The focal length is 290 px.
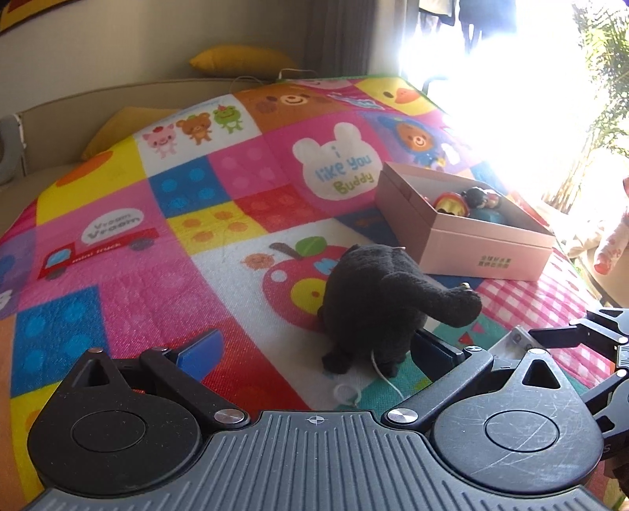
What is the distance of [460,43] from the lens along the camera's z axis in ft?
6.14

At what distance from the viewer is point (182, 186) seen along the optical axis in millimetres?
374

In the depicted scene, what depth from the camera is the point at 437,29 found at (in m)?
1.78

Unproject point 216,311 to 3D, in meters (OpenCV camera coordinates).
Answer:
(-0.074, 0.039, 0.211)

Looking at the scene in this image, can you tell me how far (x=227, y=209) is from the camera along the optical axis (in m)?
0.36

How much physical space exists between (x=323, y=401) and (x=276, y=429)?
0.365 feet

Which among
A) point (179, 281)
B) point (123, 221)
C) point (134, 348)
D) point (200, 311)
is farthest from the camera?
point (123, 221)

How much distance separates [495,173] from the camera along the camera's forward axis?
1.926ft

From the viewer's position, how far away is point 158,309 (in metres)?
0.20

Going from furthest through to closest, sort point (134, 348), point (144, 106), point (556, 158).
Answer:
point (556, 158) > point (144, 106) > point (134, 348)

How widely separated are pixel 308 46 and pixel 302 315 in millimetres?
1261

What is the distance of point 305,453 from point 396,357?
0.14 m

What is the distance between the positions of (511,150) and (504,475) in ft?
7.93

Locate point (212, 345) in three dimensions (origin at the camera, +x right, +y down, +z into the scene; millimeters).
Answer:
(-46, 38, 122)

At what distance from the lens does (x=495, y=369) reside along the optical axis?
8.2 centimetres

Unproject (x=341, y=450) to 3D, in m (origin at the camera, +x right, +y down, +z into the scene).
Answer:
(0.005, 0.039, 0.051)

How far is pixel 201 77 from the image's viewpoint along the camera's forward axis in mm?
868

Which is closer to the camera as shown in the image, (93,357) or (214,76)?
(93,357)

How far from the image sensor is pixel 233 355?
0.581 feet

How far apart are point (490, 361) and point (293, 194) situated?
1.211 ft

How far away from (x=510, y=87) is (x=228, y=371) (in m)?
2.54

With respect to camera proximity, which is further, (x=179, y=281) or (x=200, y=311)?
(x=179, y=281)

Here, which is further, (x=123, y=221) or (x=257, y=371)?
(x=123, y=221)
